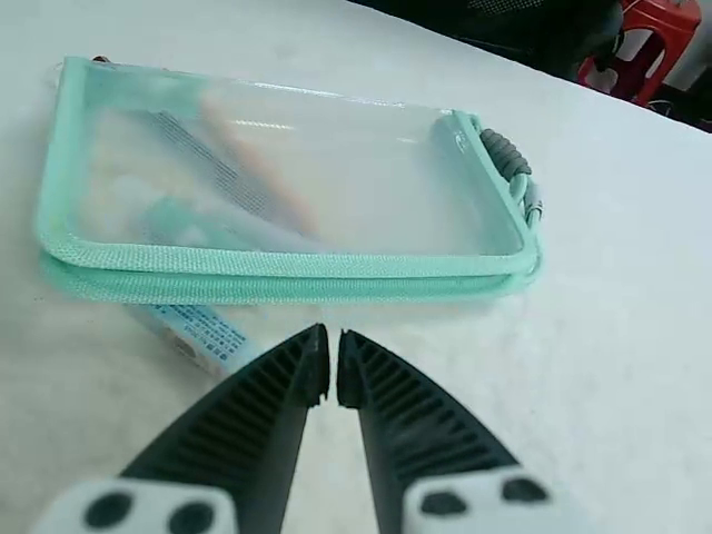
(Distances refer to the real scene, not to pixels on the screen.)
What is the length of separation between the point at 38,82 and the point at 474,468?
30.3cm

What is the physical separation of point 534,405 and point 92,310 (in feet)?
0.62

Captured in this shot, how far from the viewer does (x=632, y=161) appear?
359mm

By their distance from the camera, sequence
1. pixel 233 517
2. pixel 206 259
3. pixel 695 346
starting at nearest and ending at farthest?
1. pixel 233 517
2. pixel 206 259
3. pixel 695 346

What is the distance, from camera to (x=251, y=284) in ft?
0.60

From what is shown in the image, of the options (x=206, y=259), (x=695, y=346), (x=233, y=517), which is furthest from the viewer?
(x=695, y=346)

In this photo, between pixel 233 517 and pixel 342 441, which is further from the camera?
pixel 342 441

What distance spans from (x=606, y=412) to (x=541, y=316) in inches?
2.05

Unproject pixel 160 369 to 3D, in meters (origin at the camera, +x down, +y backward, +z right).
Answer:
(0.039, -0.190, -0.077)

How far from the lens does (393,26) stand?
39.9 cm

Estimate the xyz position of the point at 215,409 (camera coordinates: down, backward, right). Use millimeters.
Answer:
(29, -102, -31)

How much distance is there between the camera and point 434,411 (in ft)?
0.33

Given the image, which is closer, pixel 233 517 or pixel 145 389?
pixel 233 517

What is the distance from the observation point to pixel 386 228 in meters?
0.27

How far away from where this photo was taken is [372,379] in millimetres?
115

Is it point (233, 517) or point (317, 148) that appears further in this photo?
point (317, 148)

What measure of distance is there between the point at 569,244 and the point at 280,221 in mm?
165

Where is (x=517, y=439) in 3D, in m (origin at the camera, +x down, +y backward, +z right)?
(0.072, -0.209, 0.063)

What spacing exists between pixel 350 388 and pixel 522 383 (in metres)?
0.13

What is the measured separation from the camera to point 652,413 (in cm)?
23.2

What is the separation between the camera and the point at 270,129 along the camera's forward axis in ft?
0.95

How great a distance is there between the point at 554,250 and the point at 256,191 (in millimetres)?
168

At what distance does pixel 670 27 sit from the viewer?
4.539ft
